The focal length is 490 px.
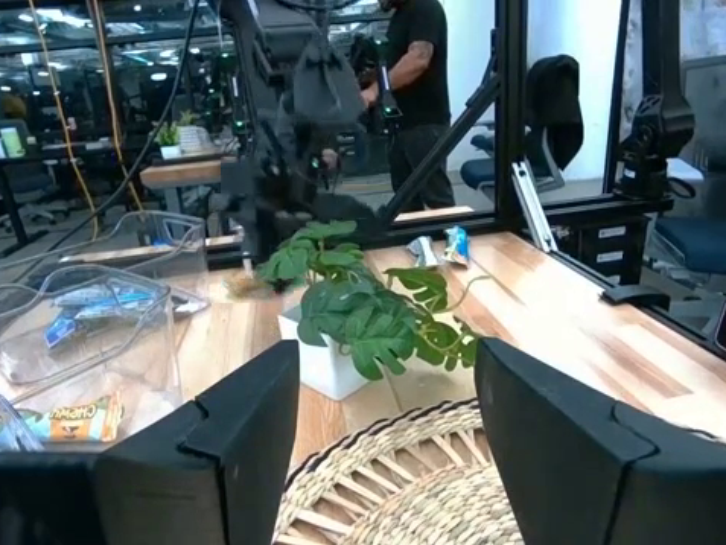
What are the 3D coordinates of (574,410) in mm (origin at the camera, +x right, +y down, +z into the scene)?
(31, 20, 72)

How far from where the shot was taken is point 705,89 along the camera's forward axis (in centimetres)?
161.3

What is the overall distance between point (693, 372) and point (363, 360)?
0.28 m

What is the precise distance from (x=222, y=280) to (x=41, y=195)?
376.8 cm

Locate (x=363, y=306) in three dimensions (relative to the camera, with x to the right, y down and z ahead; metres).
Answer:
(0.000, 0.024, 0.341)

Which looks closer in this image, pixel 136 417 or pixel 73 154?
pixel 136 417

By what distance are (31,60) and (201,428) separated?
4433 mm

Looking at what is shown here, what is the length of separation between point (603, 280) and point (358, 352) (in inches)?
15.48

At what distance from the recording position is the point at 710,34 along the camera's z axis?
2009 mm

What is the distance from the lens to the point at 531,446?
8.1 centimetres

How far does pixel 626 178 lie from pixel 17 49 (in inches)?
163.74

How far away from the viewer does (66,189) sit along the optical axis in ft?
11.96

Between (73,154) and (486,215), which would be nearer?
(486,215)

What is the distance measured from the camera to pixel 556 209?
79.5 centimetres

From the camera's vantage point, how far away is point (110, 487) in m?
0.04

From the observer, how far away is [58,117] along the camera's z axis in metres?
3.57

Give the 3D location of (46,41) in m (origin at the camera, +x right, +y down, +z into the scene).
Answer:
(-2.252, -1.639, 3.411)

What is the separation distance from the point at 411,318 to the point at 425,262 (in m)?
0.33

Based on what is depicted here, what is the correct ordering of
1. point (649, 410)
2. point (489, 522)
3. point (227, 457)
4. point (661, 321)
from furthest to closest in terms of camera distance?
point (661, 321), point (649, 410), point (489, 522), point (227, 457)

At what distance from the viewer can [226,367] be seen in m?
0.47

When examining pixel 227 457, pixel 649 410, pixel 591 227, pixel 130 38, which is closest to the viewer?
pixel 227 457

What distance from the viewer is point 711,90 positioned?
1608 mm

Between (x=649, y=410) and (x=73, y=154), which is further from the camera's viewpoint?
(x=73, y=154)
